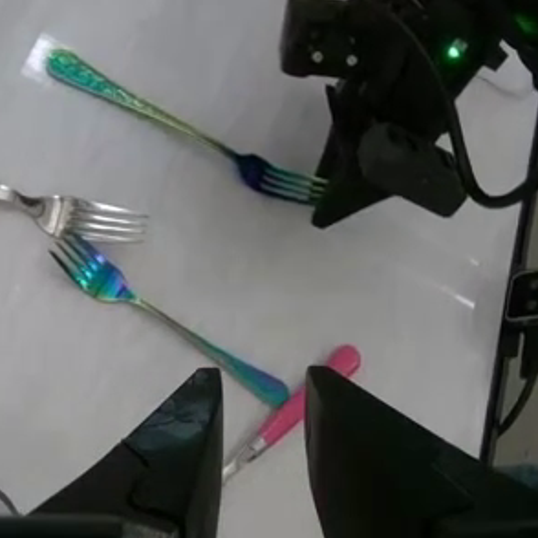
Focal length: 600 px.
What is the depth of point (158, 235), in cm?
37.8
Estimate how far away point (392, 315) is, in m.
0.43
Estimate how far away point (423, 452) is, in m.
0.07
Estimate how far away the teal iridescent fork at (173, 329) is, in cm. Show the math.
Real size ~ 17.0 cm
Endpoints: (57, 245), (278, 405)
Apparent size = sqrt((278 - 57)**2 + (405 - 245)**2) = 273 px
Distance from the camera = focal length * real size / apparent size = 600 * 17.0 / 273 = 37.4 cm
